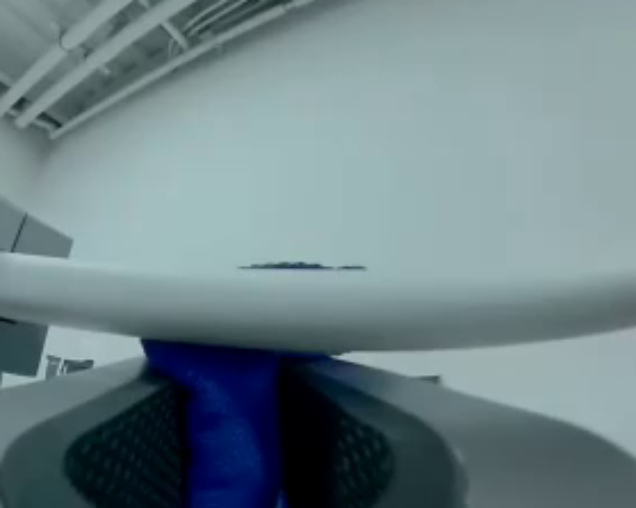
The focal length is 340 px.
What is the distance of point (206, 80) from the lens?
4.585 feet

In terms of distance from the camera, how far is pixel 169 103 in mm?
1460

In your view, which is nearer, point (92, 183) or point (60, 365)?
point (60, 365)

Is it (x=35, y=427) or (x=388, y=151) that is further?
(x=388, y=151)

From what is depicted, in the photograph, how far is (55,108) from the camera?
6.043 feet

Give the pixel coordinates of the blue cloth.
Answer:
(217, 479)

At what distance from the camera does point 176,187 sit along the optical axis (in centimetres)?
123.1

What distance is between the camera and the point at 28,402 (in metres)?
0.059

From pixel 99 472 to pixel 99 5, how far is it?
174.7 cm

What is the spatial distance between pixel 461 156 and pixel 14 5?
2385 mm

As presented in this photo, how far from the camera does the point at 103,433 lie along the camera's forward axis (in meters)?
0.062

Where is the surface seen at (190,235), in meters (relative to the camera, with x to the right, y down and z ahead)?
(-0.435, -0.054, 1.125)

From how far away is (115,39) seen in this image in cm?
123.5

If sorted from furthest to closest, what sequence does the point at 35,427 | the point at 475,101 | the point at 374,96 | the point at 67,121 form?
the point at 67,121 → the point at 374,96 → the point at 475,101 → the point at 35,427

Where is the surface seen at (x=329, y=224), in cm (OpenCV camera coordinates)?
(3.2, -7.9, 94.2)

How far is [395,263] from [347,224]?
0.549 feet

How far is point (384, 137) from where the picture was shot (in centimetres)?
95.9

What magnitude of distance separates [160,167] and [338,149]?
0.791m
